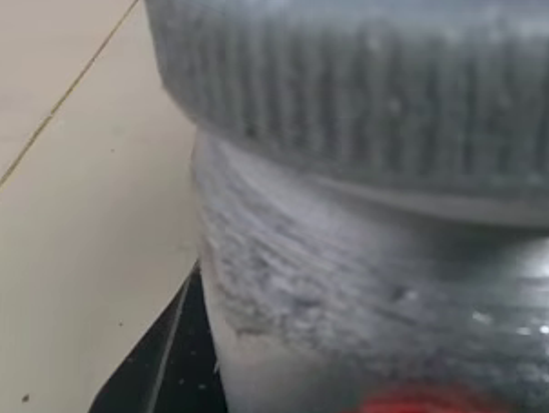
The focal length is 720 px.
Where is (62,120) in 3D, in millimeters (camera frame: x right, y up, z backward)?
(-105, 43, -368)

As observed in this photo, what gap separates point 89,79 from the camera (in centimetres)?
39.8

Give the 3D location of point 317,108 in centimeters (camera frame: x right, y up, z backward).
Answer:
(0.3, 0.7, -5.0)

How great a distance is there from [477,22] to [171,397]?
4.2 centimetres

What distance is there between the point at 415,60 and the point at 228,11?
14 mm

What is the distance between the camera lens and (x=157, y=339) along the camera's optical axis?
7.2 cm

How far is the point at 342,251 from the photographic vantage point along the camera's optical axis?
5.3 centimetres

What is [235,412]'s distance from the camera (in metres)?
0.062

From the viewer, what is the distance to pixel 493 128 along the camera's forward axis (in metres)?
0.046

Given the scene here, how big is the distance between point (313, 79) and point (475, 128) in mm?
11

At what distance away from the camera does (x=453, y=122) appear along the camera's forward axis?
47 mm

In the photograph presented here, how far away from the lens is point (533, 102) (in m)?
0.045

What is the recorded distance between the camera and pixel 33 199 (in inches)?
12.65
